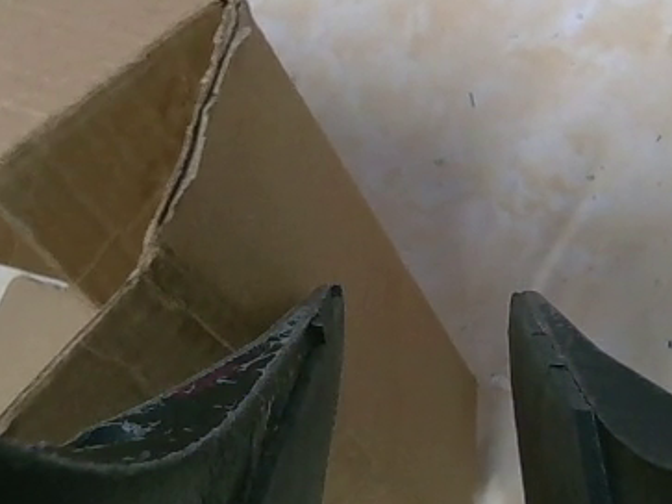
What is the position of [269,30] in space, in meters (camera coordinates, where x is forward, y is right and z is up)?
(0.394, -0.035, 0.119)

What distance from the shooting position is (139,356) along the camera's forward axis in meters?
0.137

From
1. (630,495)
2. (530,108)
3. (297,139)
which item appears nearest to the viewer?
(630,495)

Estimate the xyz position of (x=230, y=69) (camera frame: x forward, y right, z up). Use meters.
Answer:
(0.147, -0.021, 0.037)

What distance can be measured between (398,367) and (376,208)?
0.120m

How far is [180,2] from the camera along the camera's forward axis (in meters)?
0.150

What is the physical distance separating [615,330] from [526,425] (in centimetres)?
14.5

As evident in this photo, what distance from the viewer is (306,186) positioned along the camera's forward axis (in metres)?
0.173

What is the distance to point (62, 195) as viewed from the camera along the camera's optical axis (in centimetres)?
13.9

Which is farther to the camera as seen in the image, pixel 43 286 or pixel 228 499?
pixel 43 286

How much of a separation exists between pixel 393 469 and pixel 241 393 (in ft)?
0.403

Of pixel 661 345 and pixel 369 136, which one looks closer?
pixel 661 345

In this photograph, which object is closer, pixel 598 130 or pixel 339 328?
pixel 339 328

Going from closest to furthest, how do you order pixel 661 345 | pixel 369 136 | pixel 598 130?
pixel 661 345 → pixel 598 130 → pixel 369 136

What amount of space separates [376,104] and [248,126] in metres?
0.191

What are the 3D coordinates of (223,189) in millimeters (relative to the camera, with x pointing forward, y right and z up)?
(146, -22, 12)

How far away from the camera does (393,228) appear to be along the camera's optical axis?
1.030ft

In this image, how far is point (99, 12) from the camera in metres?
0.158

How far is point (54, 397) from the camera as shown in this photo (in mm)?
128

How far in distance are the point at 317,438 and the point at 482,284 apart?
17.4 centimetres

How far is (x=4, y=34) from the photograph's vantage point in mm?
162

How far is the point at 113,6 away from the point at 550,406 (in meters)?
0.122

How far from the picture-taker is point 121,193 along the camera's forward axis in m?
0.148
